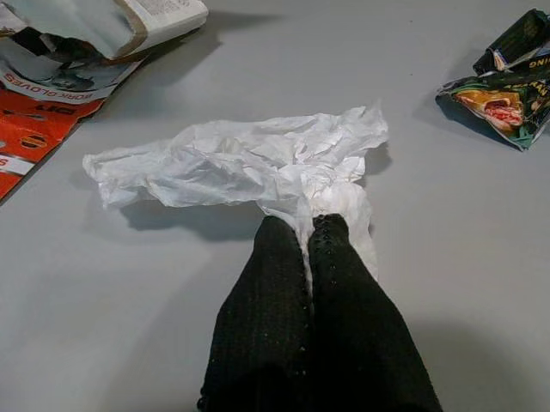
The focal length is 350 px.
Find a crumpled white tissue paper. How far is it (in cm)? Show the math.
Location: (250, 164)
Edges: (86, 171), (360, 186)
Span in the image = sqrt((360 - 86)^2 + (186 - 171)^2) = 274 px
Physical span: about 9.2 cm
Depth = focal length * physical span / span in the image = 350 * 9.2 / 274 = 11.8 cm
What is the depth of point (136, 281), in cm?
9.5
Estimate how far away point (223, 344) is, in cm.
6.1
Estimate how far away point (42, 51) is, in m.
0.18
